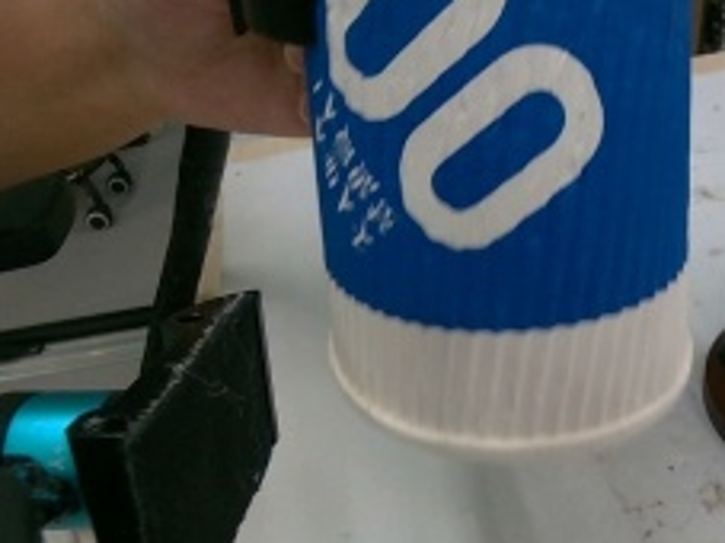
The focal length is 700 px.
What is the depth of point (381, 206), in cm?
10.8
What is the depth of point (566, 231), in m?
0.103
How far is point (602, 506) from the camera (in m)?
0.241
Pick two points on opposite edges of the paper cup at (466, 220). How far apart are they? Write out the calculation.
Real span ~ 6.0 cm
Edge pixels: (325, 222), (686, 219)
Span in pixels = sqrt((686 - 325)**2 + (222 - 219)**2) = 361 px
